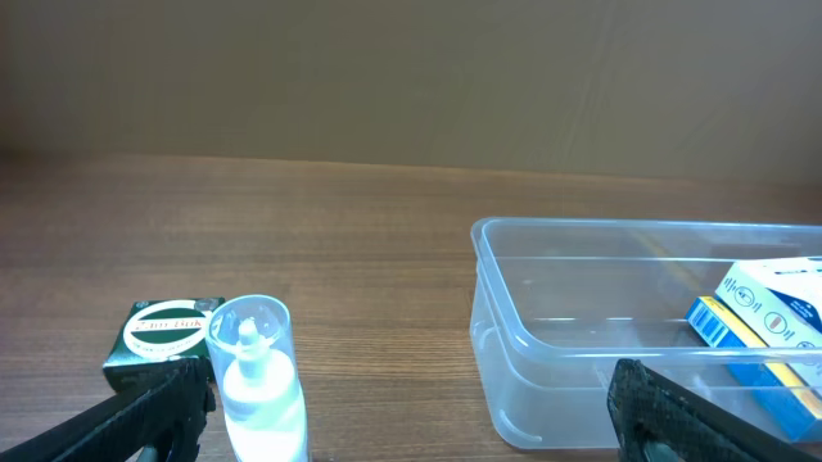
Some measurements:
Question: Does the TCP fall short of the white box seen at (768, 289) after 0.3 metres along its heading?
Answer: No

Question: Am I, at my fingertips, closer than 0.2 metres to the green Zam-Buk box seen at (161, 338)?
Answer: No

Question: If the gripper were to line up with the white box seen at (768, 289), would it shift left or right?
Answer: Right

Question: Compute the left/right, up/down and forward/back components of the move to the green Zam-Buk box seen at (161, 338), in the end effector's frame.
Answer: Left 0.169 metres; down 0.115 metres; forward 0.148 metres

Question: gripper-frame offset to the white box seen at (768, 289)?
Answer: Right 0.261 metres; down 0.098 metres; forward 0.182 metres

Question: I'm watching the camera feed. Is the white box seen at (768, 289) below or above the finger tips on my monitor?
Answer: Above

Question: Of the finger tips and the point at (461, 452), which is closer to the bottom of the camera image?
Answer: The point at (461, 452)

